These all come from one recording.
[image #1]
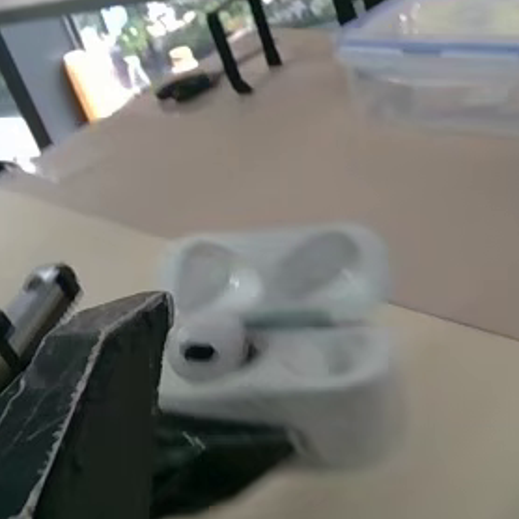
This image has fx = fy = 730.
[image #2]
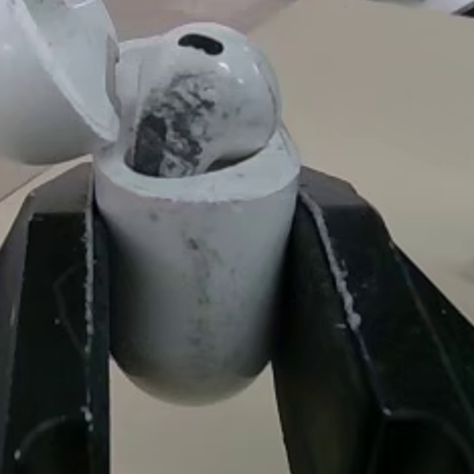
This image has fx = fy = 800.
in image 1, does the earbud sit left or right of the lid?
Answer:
left
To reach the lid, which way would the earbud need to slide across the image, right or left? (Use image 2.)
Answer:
left
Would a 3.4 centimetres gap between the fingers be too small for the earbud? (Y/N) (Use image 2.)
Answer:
N
